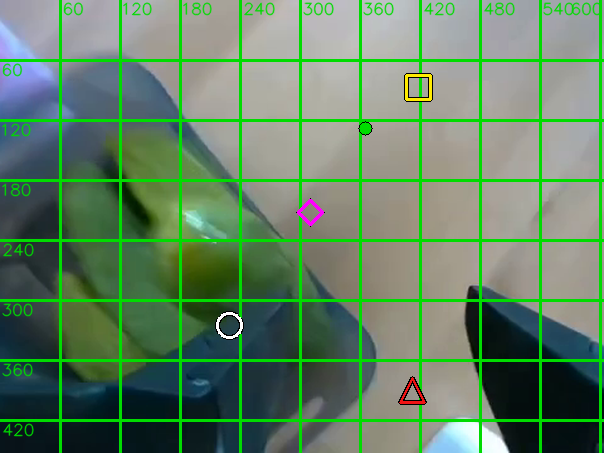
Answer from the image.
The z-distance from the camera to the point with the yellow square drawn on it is twenty-eight centimetres.
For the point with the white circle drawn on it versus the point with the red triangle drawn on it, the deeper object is the point with the red triangle drawn on it.
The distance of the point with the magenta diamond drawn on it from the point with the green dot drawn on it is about seven centimetres.
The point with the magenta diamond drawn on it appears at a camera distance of twenty-eight centimetres.
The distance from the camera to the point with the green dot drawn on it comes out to twenty-eight centimetres.
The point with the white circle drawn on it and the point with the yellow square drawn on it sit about twenty-five centimetres from each other.
